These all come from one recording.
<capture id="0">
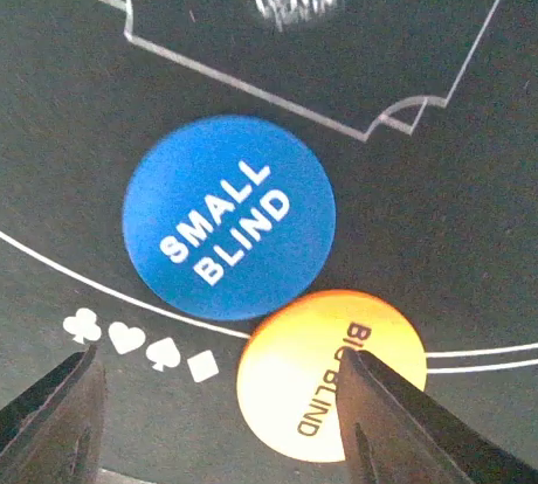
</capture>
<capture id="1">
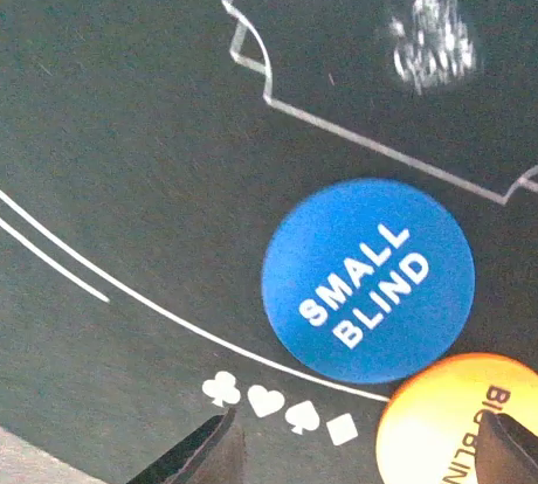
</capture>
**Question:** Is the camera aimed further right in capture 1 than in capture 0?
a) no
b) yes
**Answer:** a

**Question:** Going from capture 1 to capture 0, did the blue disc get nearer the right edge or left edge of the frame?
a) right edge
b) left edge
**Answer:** b

